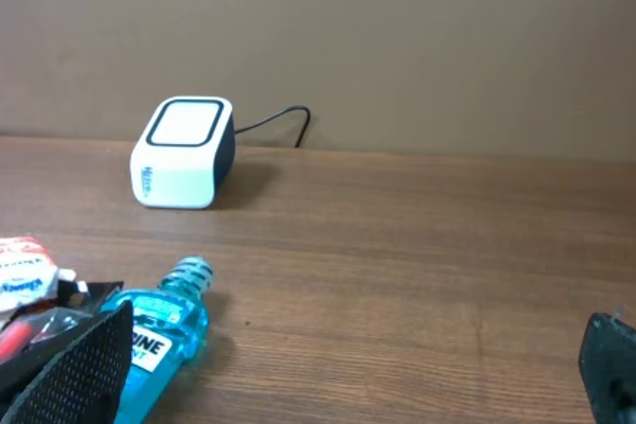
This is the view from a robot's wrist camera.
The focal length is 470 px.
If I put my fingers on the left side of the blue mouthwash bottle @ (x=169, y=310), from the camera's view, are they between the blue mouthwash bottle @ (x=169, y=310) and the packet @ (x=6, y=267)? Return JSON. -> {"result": "yes"}
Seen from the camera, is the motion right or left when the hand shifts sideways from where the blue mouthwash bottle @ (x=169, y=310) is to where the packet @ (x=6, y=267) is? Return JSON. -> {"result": "left"}
